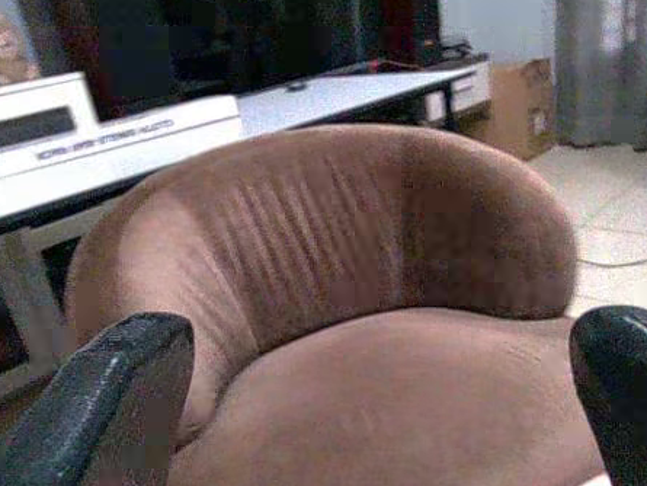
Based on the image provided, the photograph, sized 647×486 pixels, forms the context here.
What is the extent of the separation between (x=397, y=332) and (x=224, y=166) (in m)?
0.446

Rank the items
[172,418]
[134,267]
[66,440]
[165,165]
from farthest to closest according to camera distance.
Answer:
1. [165,165]
2. [134,267]
3. [172,418]
4. [66,440]

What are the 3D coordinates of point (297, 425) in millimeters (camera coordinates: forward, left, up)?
(821, 37, -258)

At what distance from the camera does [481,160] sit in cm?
106.6

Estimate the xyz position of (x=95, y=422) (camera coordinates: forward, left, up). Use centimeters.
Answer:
(6.6, 2.6, -2.0)

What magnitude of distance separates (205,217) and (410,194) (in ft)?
1.244

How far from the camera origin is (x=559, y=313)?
40.35 inches

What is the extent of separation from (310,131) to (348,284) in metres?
0.319

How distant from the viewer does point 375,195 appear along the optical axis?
3.707 ft

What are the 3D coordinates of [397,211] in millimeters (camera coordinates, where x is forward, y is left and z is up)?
(1125, -140, 57)

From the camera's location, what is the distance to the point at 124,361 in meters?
0.078

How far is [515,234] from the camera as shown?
1000mm

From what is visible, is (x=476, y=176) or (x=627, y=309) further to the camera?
(x=476, y=176)

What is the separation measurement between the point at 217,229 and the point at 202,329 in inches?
7.63

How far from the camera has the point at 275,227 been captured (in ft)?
3.587

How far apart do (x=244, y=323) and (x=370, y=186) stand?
0.348 m

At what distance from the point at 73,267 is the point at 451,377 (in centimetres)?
60.5

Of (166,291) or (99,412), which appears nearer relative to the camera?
(99,412)

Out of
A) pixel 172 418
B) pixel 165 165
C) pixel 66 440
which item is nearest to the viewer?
pixel 66 440

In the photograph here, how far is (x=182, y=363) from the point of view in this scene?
0.102 m

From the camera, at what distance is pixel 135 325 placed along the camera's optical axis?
9.4 centimetres

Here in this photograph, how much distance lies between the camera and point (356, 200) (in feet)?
3.701
